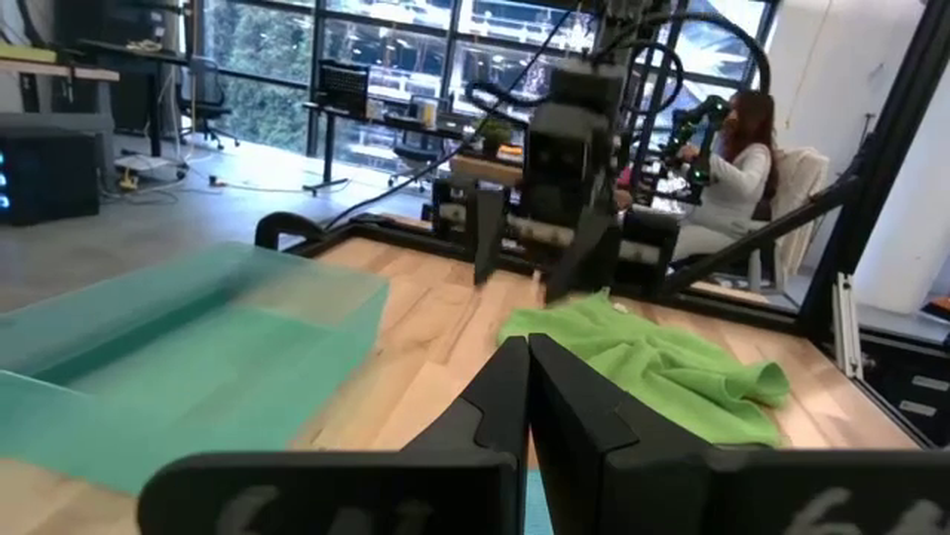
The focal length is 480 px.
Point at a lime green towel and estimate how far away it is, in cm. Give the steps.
Pixel: (677, 372)
Endpoints: (520, 311), (764, 411)
Apparent size = √((764 - 520)² + (411 - 311)²) = 264 px
True size ≈ 26.5 cm
Distance from the camera = focal length × true size / apparent size = 480 × 26.5 / 264 = 48.2 cm
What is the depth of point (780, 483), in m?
0.04
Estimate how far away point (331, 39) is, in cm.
370.6
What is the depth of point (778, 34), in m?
3.15
